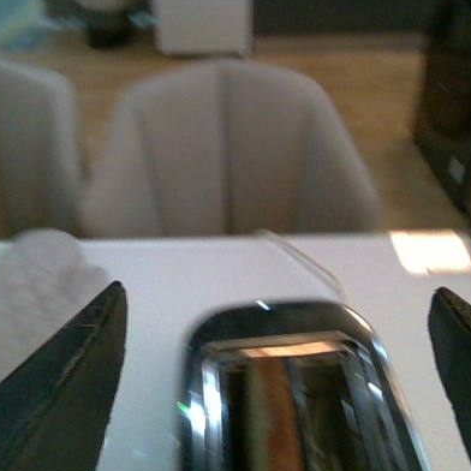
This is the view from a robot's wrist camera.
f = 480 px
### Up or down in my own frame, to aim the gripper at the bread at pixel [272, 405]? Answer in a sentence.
It's down in the gripper's frame.

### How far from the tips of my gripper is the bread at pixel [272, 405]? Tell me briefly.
Around 25.7 cm, I'd say.

